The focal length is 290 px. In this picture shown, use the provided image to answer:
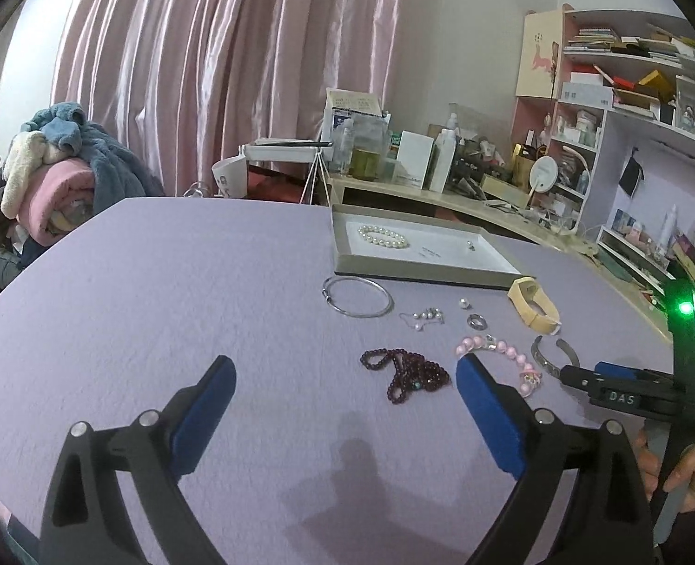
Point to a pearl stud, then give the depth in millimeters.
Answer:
(462, 302), 305 millimeters

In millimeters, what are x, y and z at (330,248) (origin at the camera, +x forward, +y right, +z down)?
(386, -23, -46)

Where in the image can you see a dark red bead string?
[407, 374]

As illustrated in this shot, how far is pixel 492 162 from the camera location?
110.2 centimetres

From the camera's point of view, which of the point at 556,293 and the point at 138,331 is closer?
the point at 138,331

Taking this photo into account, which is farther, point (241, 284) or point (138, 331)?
point (241, 284)

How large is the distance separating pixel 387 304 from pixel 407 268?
0.200 feet

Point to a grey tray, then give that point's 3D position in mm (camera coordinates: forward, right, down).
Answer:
(423, 271), at (334, 91, -13)

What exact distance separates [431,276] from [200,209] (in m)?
0.406

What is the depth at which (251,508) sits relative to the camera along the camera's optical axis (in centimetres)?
11.0

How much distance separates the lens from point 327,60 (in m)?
0.912

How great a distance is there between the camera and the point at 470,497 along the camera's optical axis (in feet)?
0.414

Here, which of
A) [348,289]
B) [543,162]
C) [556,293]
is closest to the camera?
[348,289]

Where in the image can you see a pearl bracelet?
(383, 236)

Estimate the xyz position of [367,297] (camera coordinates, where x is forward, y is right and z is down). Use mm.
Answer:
(299, 21, 16)

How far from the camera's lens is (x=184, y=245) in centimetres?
33.7

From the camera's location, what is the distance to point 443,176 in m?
0.924

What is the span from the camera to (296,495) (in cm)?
12.3

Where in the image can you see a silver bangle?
[358,297]

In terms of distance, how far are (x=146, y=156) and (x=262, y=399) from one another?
126.7 cm

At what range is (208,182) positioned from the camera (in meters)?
1.019

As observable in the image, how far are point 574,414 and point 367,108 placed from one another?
1025mm
